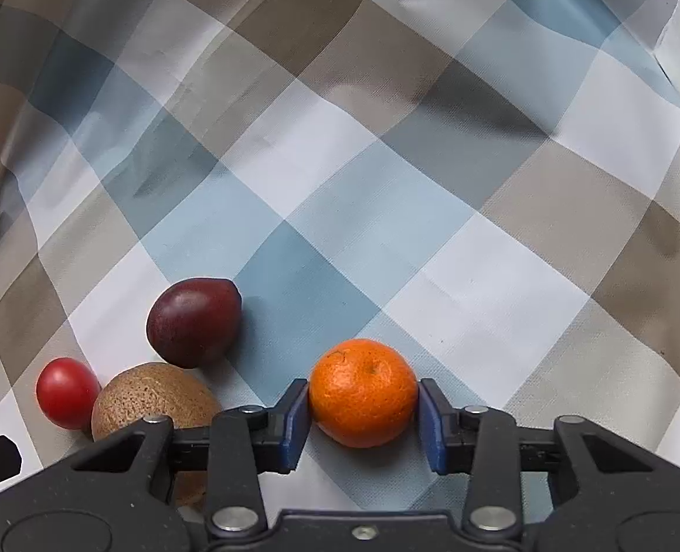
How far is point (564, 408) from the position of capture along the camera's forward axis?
0.457 feet

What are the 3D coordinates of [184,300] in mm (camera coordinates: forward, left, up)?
(160, 59, -9)

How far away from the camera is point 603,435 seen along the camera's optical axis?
0.247 ft

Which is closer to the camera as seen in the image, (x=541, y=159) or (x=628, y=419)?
(x=628, y=419)

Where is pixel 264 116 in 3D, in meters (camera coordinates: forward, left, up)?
(0.216, 0.040, 0.083)

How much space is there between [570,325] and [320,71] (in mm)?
171

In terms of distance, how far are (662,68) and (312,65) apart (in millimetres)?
207

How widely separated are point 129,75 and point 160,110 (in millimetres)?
41

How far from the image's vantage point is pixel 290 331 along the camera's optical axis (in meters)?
0.174

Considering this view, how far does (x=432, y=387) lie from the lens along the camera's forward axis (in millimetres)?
124

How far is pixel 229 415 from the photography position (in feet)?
0.302

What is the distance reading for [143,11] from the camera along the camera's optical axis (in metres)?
0.220

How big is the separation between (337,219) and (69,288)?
15.4cm

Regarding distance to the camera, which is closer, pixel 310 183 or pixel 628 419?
pixel 628 419

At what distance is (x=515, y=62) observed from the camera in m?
0.187

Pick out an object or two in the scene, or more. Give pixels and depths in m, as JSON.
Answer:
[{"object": "kiwi", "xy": [153, 398], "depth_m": 0.133}, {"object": "mandarin", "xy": [363, 392], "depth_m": 0.117}, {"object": "checked cloth", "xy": [420, 169], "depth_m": 0.192}]

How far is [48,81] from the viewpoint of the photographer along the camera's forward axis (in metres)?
0.238

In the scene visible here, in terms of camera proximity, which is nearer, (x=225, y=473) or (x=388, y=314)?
(x=225, y=473)
